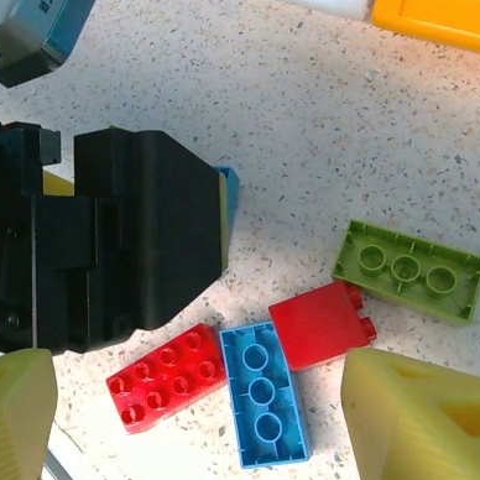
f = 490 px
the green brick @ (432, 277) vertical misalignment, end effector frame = 6.5 cm down
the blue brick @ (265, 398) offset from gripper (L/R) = 3.4 cm right
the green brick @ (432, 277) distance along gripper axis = 12.0 cm
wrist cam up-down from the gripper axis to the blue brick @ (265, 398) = 12.1 cm down
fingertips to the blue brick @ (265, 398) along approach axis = 9.8 cm
